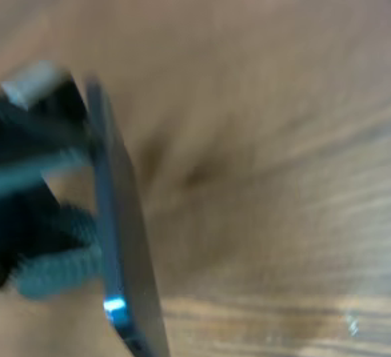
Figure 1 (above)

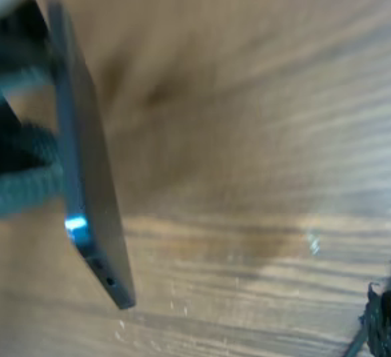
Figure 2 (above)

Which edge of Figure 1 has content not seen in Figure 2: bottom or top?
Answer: Top
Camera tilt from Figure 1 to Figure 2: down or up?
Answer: Down
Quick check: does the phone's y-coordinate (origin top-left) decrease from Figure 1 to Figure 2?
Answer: Yes
